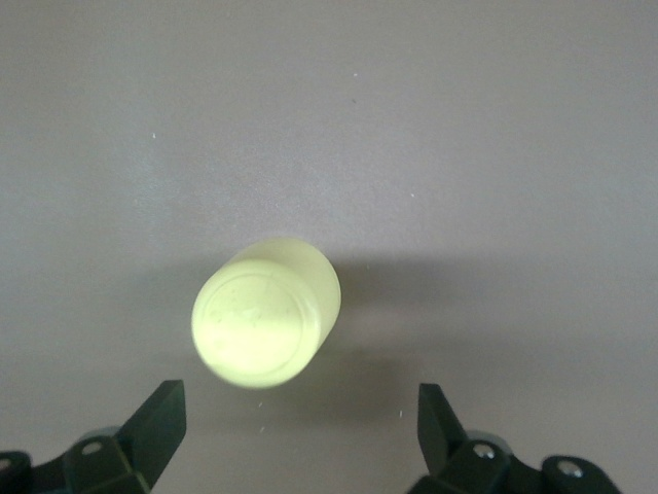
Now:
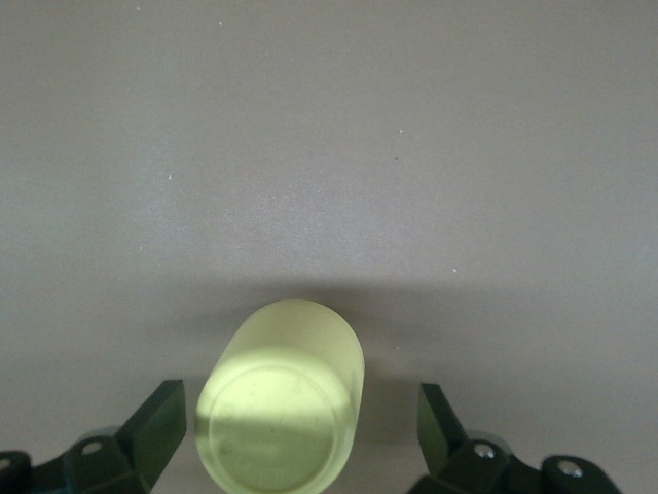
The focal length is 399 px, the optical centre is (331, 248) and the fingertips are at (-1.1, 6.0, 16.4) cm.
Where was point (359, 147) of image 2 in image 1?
[319, 94]
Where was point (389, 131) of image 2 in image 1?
[344, 76]
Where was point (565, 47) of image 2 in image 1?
out of view
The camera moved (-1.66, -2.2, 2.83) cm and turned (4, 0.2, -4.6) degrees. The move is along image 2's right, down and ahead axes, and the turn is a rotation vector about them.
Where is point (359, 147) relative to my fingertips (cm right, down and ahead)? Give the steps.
In image 1: (319, 94)
Lens distortion: small
Corrected for the turn = (319, 94) rotated by (-4, -0.2, 4.6) degrees = (329, 125)
Shift in x = 329 - 359 = -30 px
Pixels from centre = 329 - 331 = -2 px
Depth = (focal length * move right - pixels from centre * move ahead) / shift = (399 * (-1.66) - (-2) * 2.83) / (-30) = (-662.34 - (-5.66)) / (-30) = -656.68 / (-30) = 21.9 cm
Right of the camera = (x - centre x) * depth / focal length = (359 - 331) * 21.9 / 399 = 1.5 cm
Down from the camera = (y - centre y) * depth / focal length = (147 - 248) * 21.9 / 399 = -5.5 cm
Offset = (right, down, depth) - fingertips = (1.5, -5.5, 21.9) - (-1.1, 6.0, 16.4) = (2.6, -11.5, 5.5) cm
Would closing now pinch that exact spot? no
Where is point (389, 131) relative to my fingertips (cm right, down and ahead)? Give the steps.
In image 1: (344, 76)
Lens distortion: small
Corrected for the turn = (344, 76) rotated by (-4, -0.2, 4.6) degrees = (355, 110)
Shift in x = 355 - 389 = -34 px
Pixels from centre = 355 - 331 = 24 px
Depth = (focal length * move right - pixels from centre * move ahead) / shift = (399 * (-1.66) - 24 * 2.83) / (-34) = (-662.34 - 67.92) / (-34) = -730.26 / (-34) = 21.5 cm
Right of the camera = (x - centre x) * depth / focal length = (389 - 331) * 21.5 / 399 = 3.1 cm
Down from the camera = (y - centre y) * depth / focal length = (131 - 248) * 21.5 / 399 = -6.3 cm
Offset = (right, down, depth) - fingertips = (3.1, -6.3, 21.5) - (-1.1, 6.0, 16.4) = (4.2, -12.3, 5.1) cm
Would closing now pinch that exact spot? no
